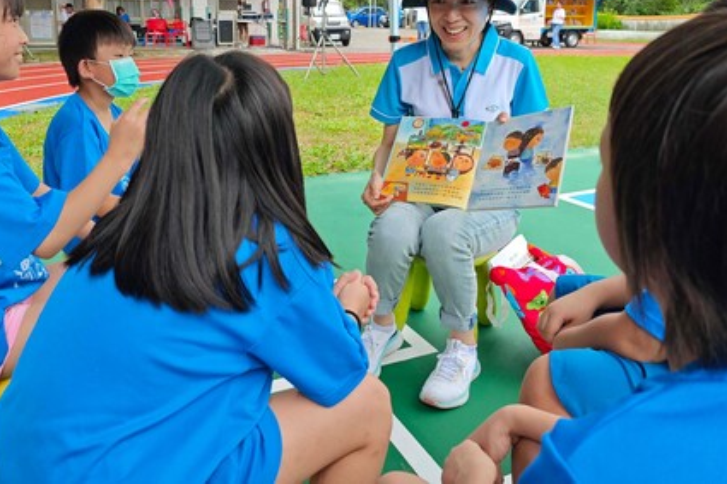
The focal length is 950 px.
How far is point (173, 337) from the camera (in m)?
1.54
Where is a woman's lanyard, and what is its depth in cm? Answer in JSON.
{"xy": [467, 81], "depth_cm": 254.1}
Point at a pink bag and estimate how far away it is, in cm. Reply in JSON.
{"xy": [531, 284], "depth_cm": 242.2}
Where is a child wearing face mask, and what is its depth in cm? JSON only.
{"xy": [89, 101], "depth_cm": 263.1}
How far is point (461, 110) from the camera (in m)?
2.56
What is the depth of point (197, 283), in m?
1.55
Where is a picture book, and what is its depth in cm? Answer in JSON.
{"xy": [479, 161], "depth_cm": 240.4}
